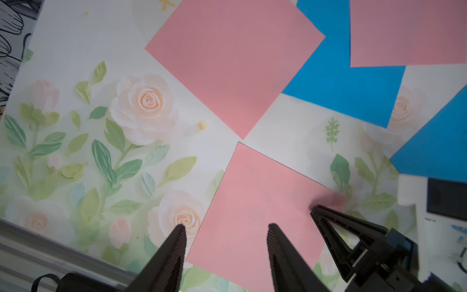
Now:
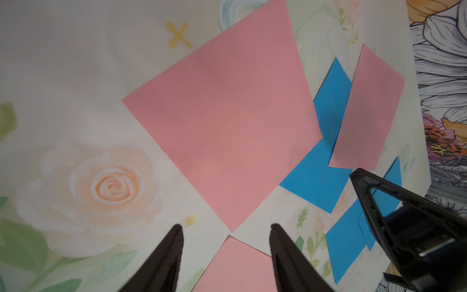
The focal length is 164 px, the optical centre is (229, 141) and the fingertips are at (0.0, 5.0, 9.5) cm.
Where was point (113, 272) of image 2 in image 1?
[158, 159]
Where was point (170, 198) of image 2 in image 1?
[184, 108]
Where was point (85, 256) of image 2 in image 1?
[142, 144]
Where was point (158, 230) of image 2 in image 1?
[180, 131]
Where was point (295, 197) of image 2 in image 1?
[311, 105]
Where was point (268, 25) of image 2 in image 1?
out of view
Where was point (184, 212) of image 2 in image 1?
[196, 119]
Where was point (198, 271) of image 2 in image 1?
[219, 172]
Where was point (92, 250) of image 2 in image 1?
[144, 141]
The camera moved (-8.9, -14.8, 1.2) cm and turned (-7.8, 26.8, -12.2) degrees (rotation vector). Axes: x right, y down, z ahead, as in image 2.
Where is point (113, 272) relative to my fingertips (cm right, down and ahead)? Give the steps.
In image 1: (158, 159)
Lens distortion: small
Corrected for the turn = (158, 159) rotated by (7.8, -26.8, 12.2) degrees = (32, 106)
Disparity in y = 106 - 272 = -166 px
Pixels from centre = 106 - 141 = -35 px
Depth = (focal length · move down - pixels from centre · move ahead) / disparity = (164 · (-14.8) - (-35) · 1.2) / (-166) = (-2427.2 - (-42)) / (-166) = -2385.2 / (-166) = 14.4 cm
Right of the camera ≈ -10.1 cm
Down from the camera ≈ 10.8 cm
From the fingertips = (right, down, depth) - fingertips = (-10.1, 10.8, 14.4) - (0.0, 5.0, 9.5) = (-10.1, 5.8, 4.9) cm
Between the fingers? no
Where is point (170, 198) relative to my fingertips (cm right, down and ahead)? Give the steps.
In image 1: (184, 108)
Lens distortion: small
Corrected for the turn = (184, 108) rotated by (7.8, -26.8, 12.2) degrees = (91, 48)
Disparity in y = 48 - 198 = -150 px
Pixels from centre = 48 - 141 = -93 px
Depth = (focal length · move down - pixels from centre · move ahead) / disparity = (164 · (-14.8) - (-93) · 1.2) / (-150) = (-2427.2 - (-111.6)) / (-150) = -2315.6 / (-150) = 15.4 cm
Right of the camera ≈ -5.5 cm
Down from the camera ≈ 5.1 cm
From the fingertips = (right, down, depth) - fingertips = (-5.5, 5.1, 15.4) - (0.0, 5.0, 9.5) = (-5.5, 0.1, 5.9) cm
Between the fingers? no
